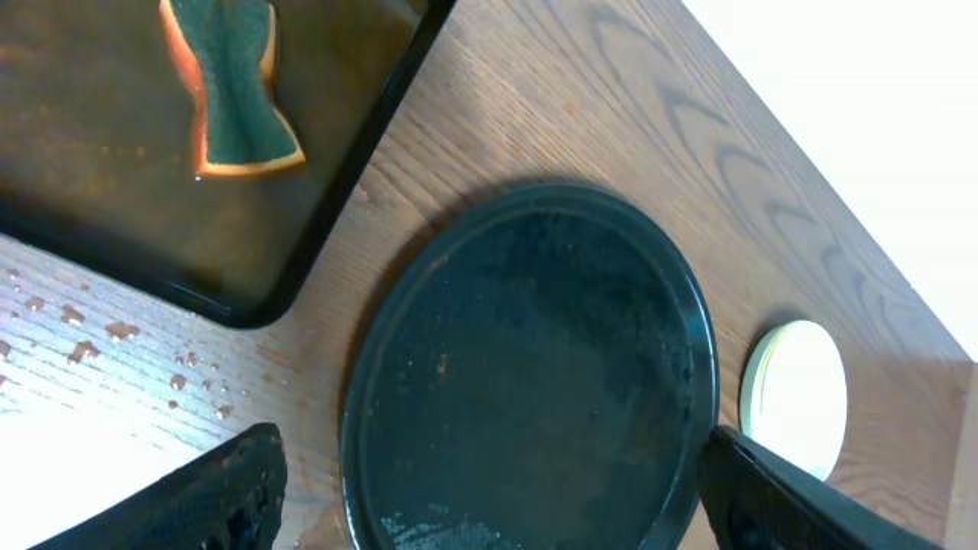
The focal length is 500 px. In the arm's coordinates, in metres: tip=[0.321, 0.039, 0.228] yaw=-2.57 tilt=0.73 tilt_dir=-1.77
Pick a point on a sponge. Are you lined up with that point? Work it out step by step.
Sponge: at (219, 31)
Where the gripper would land, going straight down: (279, 344)
Error right in the image ≈ -0.040 m
Error up in the image ≈ 0.167 m
Image right, in the arm's axes = (cos(yaw), sin(yaw)) = (cos(-2.57), sin(-2.57)) = (-0.841, -0.541)
Image up, in the arm's axes = (-sin(yaw), cos(yaw)) = (0.541, -0.841)
Move = error right · image right + error up · image up = -0.040 · (-0.841, -0.541) + 0.167 · (0.541, -0.841) = (0.124, -0.119) m
New position = tip + move = (0.321, 0.039) + (0.124, -0.119) = (0.445, -0.080) m
Distance to move = √(0.124² + (-0.119)²) = 0.172 m
Lined up (within 0.02 m)? 0.172 ≥ 0.02, so no
